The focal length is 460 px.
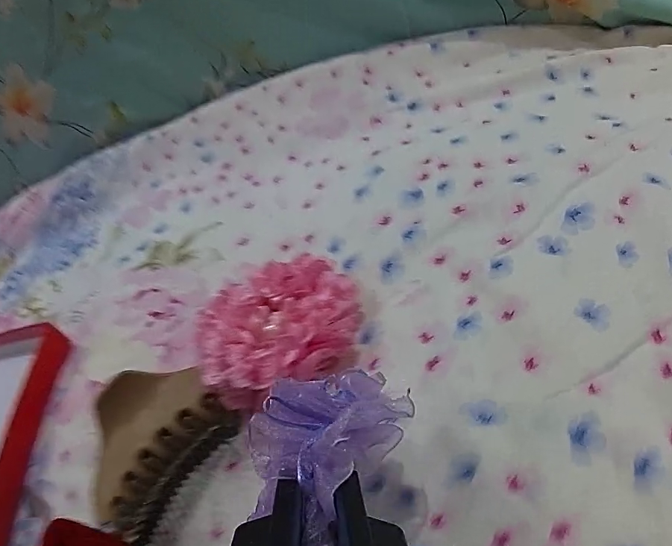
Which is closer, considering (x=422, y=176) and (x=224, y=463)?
(x=224, y=463)

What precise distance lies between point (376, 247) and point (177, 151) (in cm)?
25.2

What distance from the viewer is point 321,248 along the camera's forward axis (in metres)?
0.297

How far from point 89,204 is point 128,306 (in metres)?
0.185

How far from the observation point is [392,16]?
0.382 meters

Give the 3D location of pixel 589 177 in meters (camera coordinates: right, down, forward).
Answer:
(0.149, -0.063, 0.241)

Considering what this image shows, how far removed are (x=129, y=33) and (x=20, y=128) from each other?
0.184m

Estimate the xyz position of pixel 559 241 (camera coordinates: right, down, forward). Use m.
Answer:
(0.114, -0.020, 0.218)

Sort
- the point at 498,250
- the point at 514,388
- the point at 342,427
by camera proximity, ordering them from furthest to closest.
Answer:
the point at 498,250, the point at 514,388, the point at 342,427

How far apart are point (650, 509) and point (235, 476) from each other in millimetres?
181

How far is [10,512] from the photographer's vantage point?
8.58 inches

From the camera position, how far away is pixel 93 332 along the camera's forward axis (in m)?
0.317

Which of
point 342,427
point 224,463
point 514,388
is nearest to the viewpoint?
point 342,427

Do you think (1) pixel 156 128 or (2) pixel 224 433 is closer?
(2) pixel 224 433

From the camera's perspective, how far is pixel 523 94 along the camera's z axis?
1.096 feet

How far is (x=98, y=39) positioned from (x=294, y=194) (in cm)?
27.3

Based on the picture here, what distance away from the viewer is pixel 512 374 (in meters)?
0.178

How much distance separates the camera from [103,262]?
1.239 feet

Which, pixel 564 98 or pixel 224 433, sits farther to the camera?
pixel 564 98

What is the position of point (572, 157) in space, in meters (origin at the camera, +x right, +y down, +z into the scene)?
(0.148, -0.079, 0.259)

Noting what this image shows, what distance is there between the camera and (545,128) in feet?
0.959

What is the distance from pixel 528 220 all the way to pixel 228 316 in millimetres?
167

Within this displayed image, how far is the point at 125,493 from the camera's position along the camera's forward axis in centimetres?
19.6
